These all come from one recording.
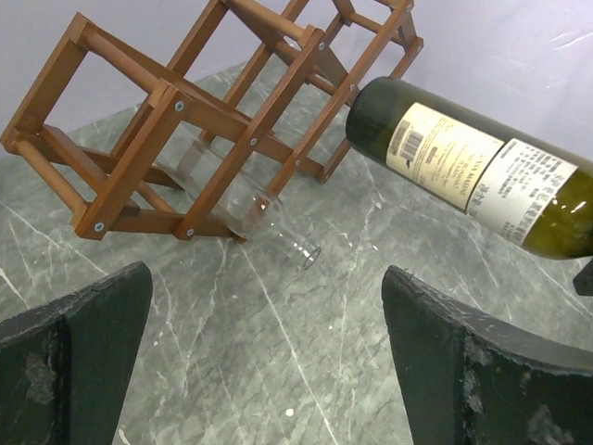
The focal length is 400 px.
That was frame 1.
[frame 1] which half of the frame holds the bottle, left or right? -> Right
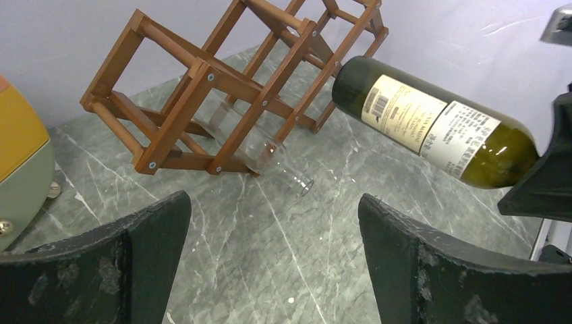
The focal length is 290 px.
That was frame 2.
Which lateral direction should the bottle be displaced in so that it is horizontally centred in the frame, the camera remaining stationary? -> Left
